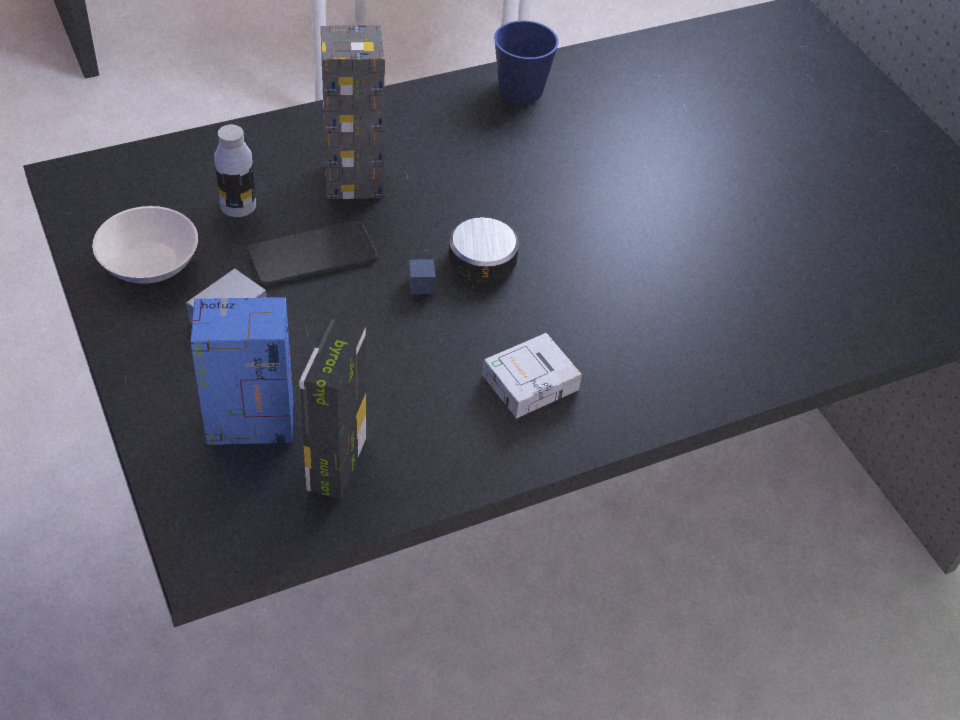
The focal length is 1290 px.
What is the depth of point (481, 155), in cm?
173.1
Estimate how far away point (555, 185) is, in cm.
170.1
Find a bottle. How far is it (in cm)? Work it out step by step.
Pixel: (234, 173)
Edges: (216, 172), (252, 168)
Size in pixels = √((252 − 216)² + (172 − 168)²) = 36 px
Physical size ≈ 4.5 cm
Depth = focal length × physical size / size in pixels = 1290 × 4.5 / 36 = 161.2 cm
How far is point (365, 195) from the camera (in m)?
1.66
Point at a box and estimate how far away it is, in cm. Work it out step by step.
Pixel: (243, 369)
Edges: (195, 371), (290, 369)
Size in pixels = √((290 − 195)² + (371 − 369)²) = 95 px
Physical size ≈ 9.5 cm
Depth = focal length × physical size / size in pixels = 1290 × 9.5 / 95 = 129.0 cm
